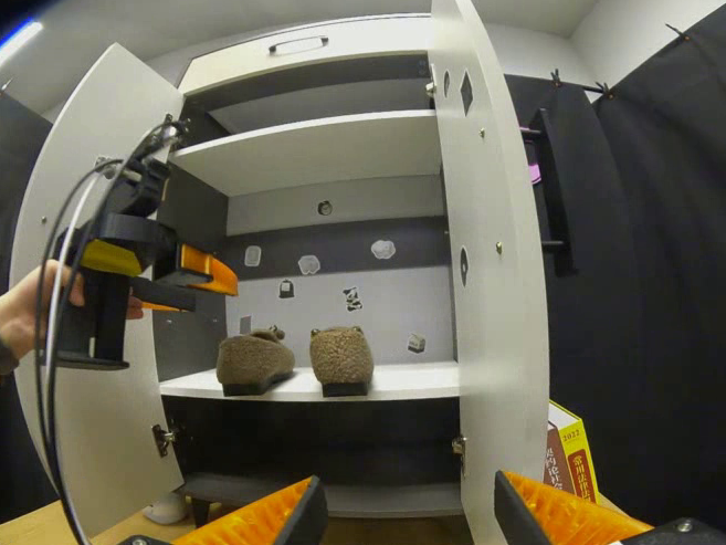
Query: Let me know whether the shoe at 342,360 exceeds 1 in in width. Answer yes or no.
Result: Yes
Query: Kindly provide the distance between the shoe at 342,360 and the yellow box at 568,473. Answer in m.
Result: Roughly 0.398 m
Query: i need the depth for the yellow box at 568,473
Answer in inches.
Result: Roughly 17.8 in
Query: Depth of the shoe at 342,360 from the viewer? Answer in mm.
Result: Roughly 410 mm
